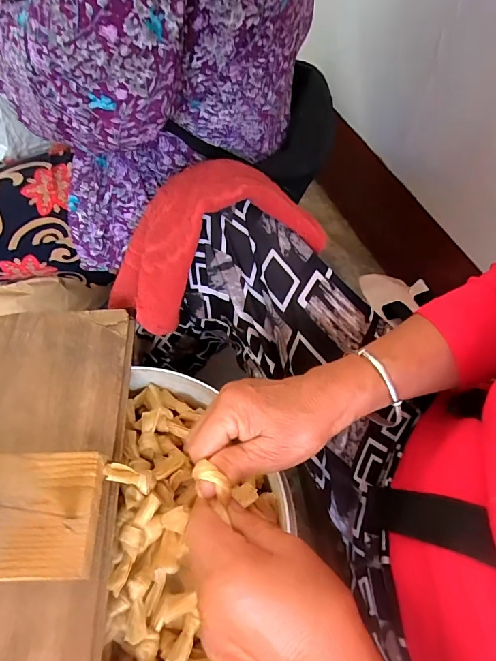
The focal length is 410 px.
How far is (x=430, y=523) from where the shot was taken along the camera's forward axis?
0.272 m

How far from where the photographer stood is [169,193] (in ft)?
1.252

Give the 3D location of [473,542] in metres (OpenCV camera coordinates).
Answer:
(0.135, 0.127, 0.243)

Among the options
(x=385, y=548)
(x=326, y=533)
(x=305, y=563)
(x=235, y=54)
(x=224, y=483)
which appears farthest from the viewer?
(x=326, y=533)

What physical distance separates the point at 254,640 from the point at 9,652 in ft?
0.622

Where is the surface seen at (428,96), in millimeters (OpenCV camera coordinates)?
(450, -585, 1013)

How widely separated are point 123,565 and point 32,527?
0.248 feet

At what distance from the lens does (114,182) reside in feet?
1.527

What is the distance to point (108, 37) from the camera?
289 mm

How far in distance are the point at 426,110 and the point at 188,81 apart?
0.933 m

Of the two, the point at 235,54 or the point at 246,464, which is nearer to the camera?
the point at 246,464

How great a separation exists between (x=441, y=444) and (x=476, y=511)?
0.251 feet

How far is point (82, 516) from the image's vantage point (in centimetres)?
30.6

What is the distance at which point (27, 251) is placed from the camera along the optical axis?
46.9cm

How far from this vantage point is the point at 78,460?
0.331m

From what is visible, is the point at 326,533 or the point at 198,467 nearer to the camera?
the point at 198,467

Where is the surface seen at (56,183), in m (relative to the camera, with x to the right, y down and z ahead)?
(-0.222, -0.171, 0.471)

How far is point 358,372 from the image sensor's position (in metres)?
0.302

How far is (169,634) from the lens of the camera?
33.1 cm

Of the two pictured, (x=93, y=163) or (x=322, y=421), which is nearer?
(x=322, y=421)

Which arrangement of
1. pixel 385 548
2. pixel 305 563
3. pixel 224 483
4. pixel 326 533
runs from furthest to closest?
pixel 326 533
pixel 385 548
pixel 224 483
pixel 305 563

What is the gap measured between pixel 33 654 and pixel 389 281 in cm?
70.8

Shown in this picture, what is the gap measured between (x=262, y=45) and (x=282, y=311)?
0.256 metres
